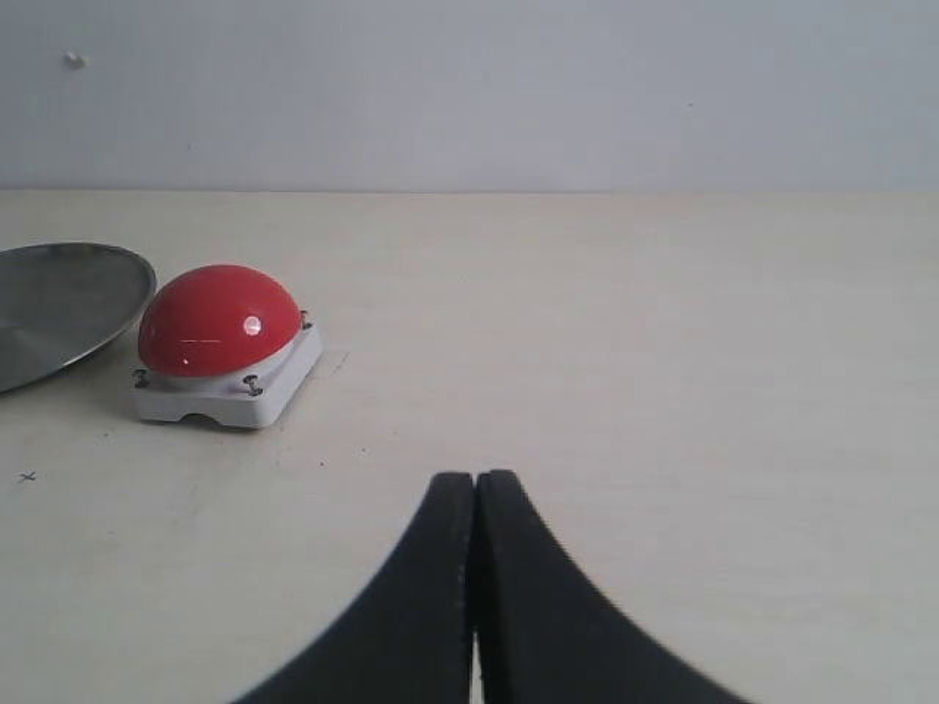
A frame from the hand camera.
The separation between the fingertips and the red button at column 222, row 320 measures 31.1 cm.
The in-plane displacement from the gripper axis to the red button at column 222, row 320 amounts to 13.3 cm left and 6.4 cm down.
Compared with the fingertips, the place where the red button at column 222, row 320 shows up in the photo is higher.
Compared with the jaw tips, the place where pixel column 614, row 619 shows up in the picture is lower.
